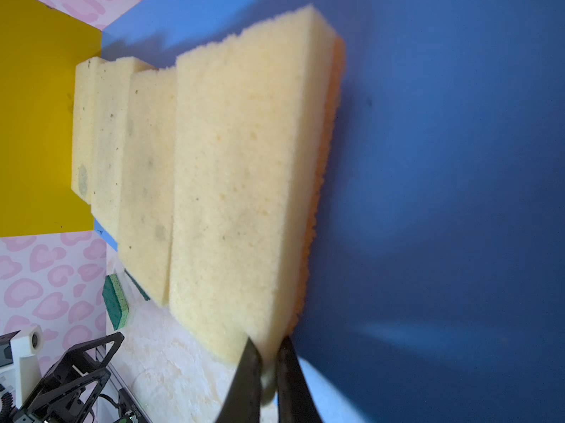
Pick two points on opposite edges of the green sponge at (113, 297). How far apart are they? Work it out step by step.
Real size ≈ 12.9 cm
Edges: (106, 275), (123, 326)
Apparent size = √((123 − 106)² + (326 − 275)²) = 54 px
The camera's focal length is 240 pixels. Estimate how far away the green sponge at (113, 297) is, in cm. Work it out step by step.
Depth = focal length × real size ÷ apparent size = 240 × 12.9 ÷ 54 = 57.3 cm
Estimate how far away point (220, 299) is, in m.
0.09
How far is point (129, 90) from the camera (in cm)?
14.9
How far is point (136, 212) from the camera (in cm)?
14.8
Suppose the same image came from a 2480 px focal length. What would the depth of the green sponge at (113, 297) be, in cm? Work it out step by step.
Depth = focal length × real size ÷ apparent size = 2480 × 12.9 ÷ 54 = 592.4 cm
